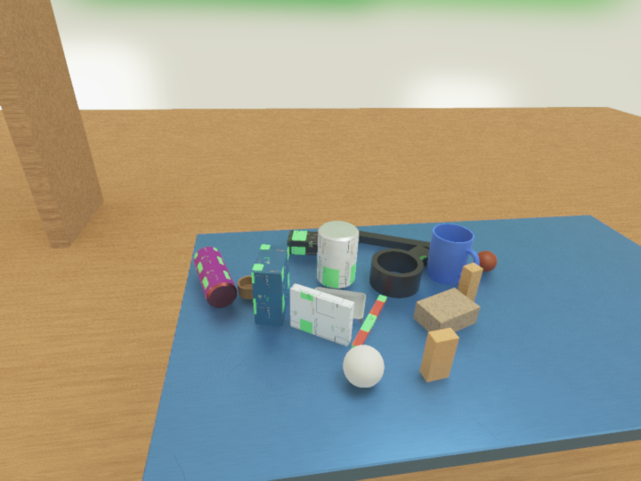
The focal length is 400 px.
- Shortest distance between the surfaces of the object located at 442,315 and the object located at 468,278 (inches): 0.4
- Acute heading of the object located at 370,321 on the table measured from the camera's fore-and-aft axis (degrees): 24
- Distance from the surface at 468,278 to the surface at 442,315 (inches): 3.7
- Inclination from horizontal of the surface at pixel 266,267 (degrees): 0
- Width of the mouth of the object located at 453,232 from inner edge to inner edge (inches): 2.8
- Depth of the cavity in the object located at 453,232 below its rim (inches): 3.5
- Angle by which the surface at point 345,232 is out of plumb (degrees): 89
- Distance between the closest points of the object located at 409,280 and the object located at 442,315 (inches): 1.9
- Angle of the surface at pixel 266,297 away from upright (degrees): 0
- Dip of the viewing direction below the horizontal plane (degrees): 30
